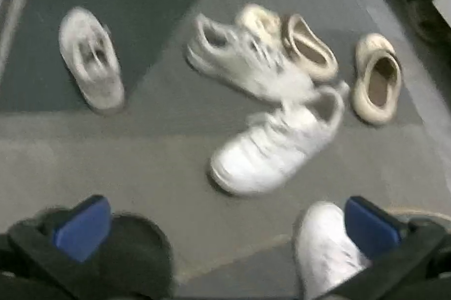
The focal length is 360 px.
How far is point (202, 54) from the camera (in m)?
0.723
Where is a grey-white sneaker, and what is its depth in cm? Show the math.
Pixel: (228, 54)
Opposite edges: (239, 88), (261, 40)
Span in pixels = √((261 − 239)² + (88 − 40)²) = 53 px
Real span ≈ 10.7 cm
Distance = focal length × real span ÷ span in pixels = 360 × 10.7 ÷ 53 = 72.7 cm
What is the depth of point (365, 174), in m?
0.699
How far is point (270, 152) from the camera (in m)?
0.608
